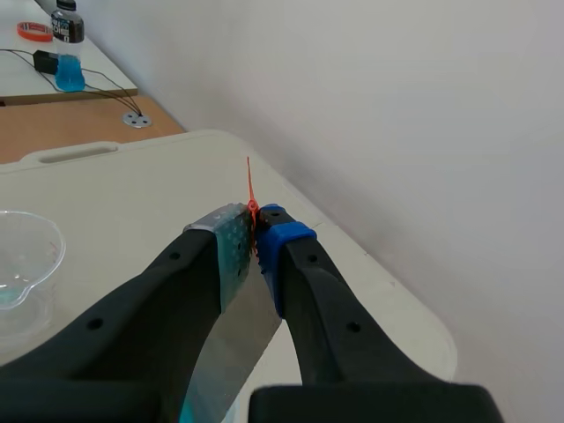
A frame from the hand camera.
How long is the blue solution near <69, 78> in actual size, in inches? I'd say 3.6 inches.
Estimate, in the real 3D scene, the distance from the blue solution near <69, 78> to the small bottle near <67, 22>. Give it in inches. That's roughly 5.9 inches.
